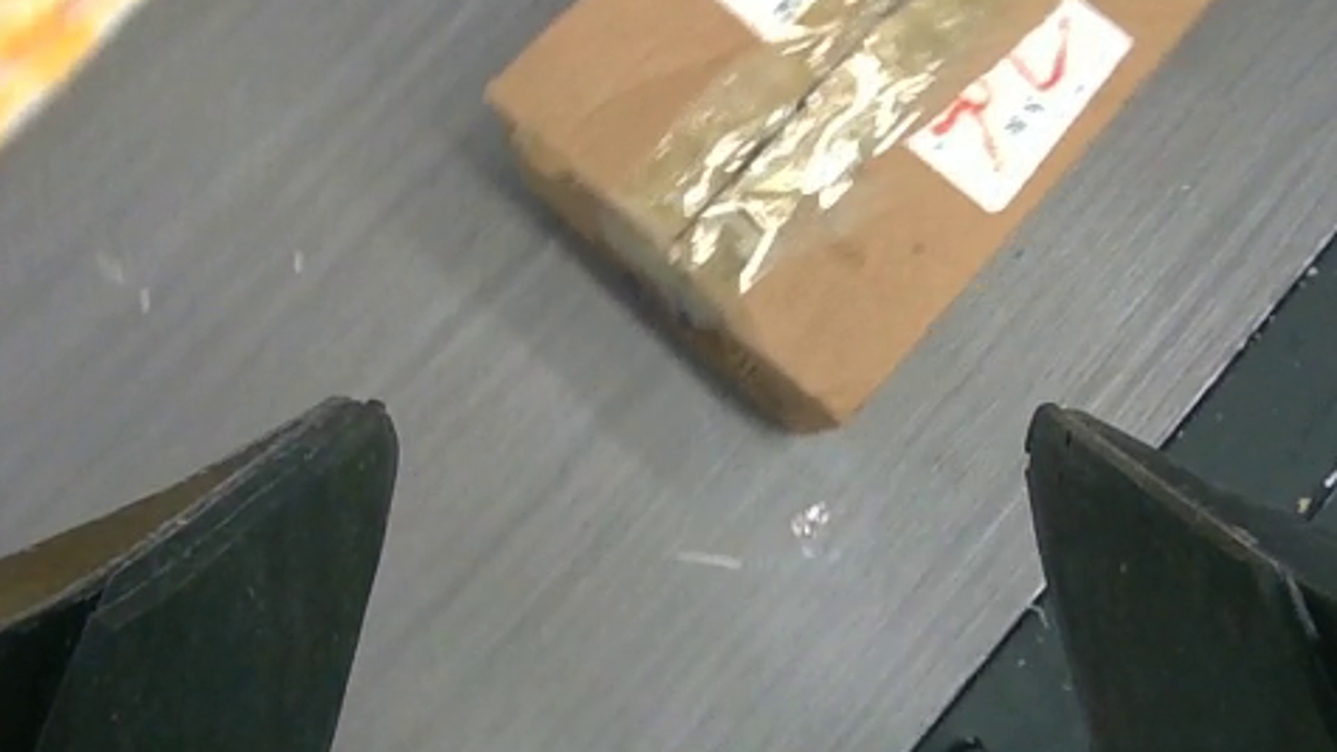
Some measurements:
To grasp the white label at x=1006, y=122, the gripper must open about 2.9 centimeters.
